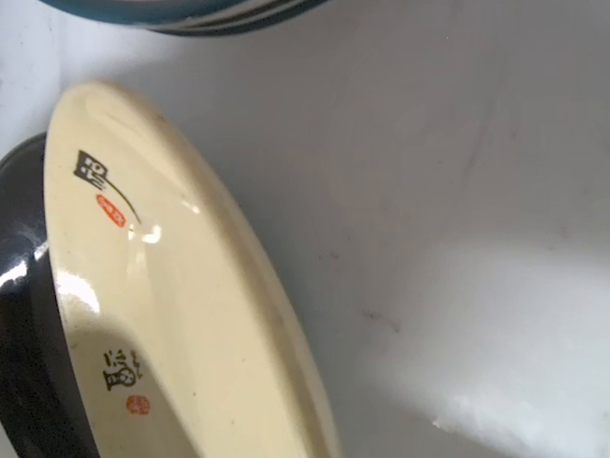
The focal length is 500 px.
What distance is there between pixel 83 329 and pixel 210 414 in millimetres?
55

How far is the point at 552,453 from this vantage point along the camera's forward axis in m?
0.127

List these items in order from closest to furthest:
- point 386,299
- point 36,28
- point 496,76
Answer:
point 496,76
point 386,299
point 36,28

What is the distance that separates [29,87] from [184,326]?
0.356 feet

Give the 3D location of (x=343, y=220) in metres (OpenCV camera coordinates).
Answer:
(0.012, -0.002, 0.143)

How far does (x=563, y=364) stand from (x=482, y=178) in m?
0.049

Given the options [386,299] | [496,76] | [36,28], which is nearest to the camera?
[496,76]

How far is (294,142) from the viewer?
14.5cm

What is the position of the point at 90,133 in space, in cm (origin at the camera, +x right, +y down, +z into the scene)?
(-5.0, -2.1, 12.7)

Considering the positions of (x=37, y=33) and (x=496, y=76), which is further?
(x=37, y=33)

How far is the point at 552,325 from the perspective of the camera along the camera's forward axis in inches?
4.74

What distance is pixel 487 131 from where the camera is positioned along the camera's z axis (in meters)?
0.119

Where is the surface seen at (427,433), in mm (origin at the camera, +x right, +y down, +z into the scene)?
(37, 57, 144)

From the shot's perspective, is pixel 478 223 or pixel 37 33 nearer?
pixel 478 223

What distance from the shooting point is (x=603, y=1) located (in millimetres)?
102

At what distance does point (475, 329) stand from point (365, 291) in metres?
0.032

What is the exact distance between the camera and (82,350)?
17.2 cm

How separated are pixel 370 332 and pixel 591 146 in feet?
0.245

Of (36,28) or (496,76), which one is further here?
(36,28)

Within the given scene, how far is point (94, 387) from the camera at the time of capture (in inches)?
6.76

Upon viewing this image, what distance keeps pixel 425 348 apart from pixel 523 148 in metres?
0.057

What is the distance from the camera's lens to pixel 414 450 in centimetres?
14.8

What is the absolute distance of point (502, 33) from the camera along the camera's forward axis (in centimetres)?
11.3
